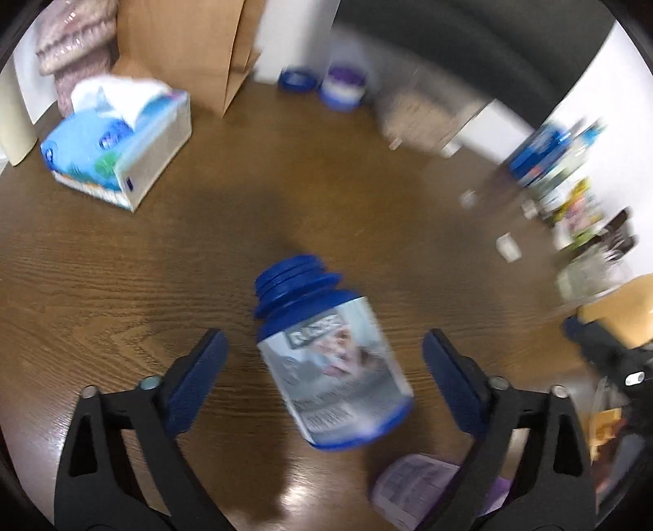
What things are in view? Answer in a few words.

Bottles, tissue box, paper bag, lid, table, gripper

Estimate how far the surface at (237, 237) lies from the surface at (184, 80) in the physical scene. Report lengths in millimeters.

~193 mm

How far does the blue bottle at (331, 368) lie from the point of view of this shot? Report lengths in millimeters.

~99 mm

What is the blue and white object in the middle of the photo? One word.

Bottle

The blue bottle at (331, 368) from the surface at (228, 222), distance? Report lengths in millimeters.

~131 mm

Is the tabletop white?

No, it's brown.

